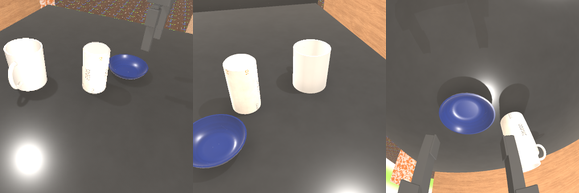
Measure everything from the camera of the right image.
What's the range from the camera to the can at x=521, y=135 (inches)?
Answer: approx. 7.7 in
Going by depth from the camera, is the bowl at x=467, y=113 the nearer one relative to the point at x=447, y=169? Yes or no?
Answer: yes
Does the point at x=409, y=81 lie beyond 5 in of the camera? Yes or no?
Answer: yes
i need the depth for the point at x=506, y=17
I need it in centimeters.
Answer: approx. 14.3 cm
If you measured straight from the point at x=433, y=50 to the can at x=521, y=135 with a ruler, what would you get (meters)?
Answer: approx. 0.239 m
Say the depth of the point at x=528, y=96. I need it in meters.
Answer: approx. 0.240 m
